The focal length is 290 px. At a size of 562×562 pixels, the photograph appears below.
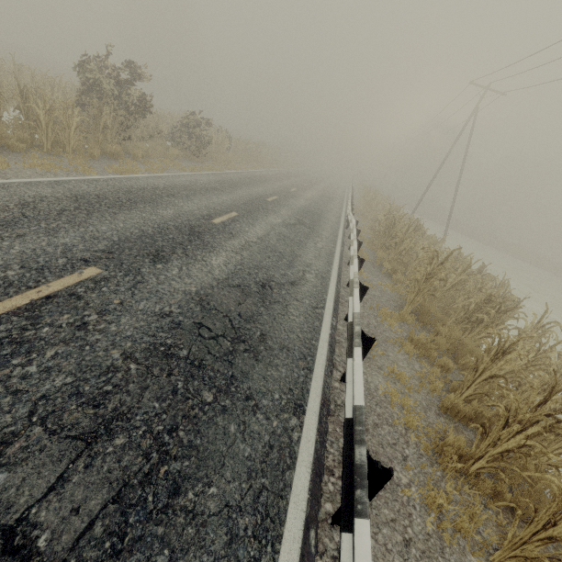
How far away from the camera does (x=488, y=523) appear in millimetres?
3349

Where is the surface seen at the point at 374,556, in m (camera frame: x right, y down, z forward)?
(0.83, 2.48, 2.63)

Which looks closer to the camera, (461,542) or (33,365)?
(33,365)

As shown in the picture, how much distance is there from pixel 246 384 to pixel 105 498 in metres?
1.72

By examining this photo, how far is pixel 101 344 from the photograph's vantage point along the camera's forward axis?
10.6 ft

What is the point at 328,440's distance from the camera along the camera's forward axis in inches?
138

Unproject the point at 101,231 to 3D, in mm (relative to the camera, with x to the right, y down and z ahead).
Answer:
(-3330, -904, 5407)

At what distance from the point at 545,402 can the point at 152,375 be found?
4.55 metres

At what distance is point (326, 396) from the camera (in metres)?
4.04

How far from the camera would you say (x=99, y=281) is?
4130 millimetres

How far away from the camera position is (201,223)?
25.1 feet

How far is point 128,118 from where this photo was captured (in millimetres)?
12009

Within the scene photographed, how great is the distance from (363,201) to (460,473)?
23.4 metres

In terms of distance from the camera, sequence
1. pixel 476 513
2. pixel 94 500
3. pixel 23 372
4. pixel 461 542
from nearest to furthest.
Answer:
pixel 94 500 < pixel 23 372 < pixel 461 542 < pixel 476 513

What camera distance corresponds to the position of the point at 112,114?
11496 mm

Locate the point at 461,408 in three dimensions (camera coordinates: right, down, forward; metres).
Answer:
(2.88, 2.04, 4.71)

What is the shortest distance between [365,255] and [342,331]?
6457 millimetres

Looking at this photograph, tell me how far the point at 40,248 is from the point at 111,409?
309 cm

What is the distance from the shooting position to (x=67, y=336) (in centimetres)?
314

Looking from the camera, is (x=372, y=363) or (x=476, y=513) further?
(x=372, y=363)

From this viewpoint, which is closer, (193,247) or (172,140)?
(193,247)

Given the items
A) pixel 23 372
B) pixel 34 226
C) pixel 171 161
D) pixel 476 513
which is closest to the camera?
pixel 23 372
